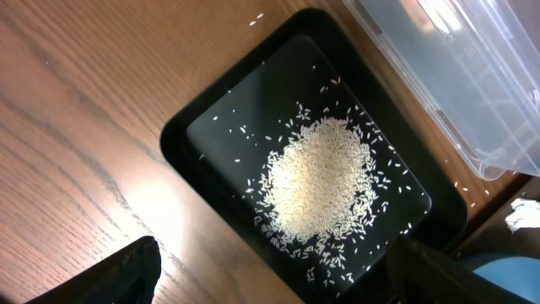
**Question:** Which side of the image has the white tissue in it, right or left?
(1) right (2) left
**Answer:** 1

**Question:** Should an alarm that triggers when the white tissue is right of the gripper in the camera view stay silent?
(1) yes (2) no
**Answer:** 2

